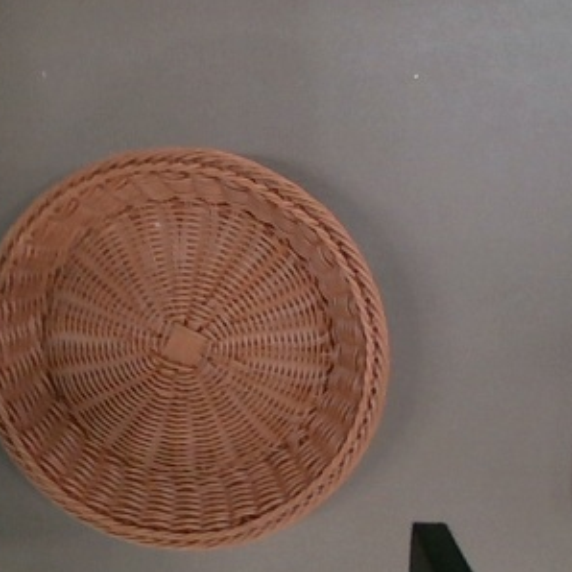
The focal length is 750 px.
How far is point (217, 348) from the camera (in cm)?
55.9
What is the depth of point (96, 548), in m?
0.62
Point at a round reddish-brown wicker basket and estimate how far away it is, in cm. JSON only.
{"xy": [181, 336], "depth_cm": 55.9}
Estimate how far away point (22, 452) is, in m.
0.54
